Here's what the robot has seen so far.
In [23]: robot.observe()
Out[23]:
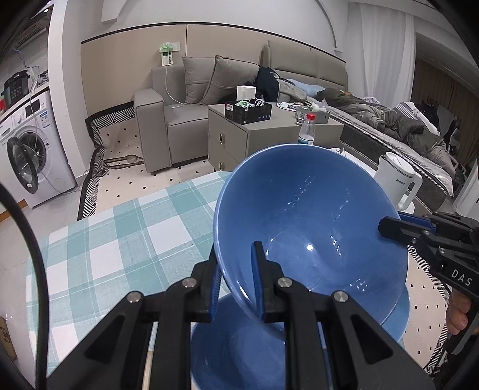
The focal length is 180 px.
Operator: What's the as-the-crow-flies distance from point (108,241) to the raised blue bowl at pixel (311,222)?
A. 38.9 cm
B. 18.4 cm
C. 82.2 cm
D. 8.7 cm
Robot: A. 38.9 cm
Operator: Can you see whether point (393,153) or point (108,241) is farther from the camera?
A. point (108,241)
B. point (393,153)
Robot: B. point (393,153)
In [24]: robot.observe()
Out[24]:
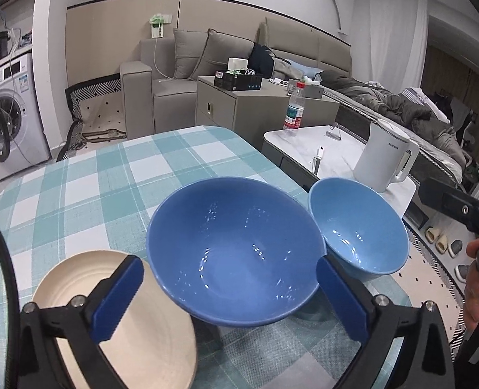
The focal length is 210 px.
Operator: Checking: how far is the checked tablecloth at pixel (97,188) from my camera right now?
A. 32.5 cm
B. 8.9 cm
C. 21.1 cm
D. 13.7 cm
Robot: A. 32.5 cm
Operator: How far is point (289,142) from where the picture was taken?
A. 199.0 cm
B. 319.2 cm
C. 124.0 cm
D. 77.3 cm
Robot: D. 77.3 cm
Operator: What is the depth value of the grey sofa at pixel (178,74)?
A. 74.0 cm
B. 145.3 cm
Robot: B. 145.3 cm
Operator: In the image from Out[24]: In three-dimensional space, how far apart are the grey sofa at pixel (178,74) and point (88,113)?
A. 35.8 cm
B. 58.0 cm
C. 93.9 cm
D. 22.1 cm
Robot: C. 93.9 cm
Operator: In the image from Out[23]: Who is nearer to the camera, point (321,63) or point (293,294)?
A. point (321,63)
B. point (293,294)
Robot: B. point (293,294)
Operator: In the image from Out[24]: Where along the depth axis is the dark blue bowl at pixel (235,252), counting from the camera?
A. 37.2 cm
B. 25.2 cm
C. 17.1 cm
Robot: B. 25.2 cm
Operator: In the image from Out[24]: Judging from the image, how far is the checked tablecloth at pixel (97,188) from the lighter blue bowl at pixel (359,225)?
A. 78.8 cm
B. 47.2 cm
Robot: B. 47.2 cm
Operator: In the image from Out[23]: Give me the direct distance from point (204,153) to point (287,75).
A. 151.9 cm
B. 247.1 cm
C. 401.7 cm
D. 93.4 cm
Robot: A. 151.9 cm
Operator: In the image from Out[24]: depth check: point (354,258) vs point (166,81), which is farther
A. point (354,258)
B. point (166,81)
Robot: B. point (166,81)
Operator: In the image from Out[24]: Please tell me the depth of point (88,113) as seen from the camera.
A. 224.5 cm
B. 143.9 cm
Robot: B. 143.9 cm
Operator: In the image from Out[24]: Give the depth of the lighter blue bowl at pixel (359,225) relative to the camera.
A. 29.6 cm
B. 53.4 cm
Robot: A. 29.6 cm
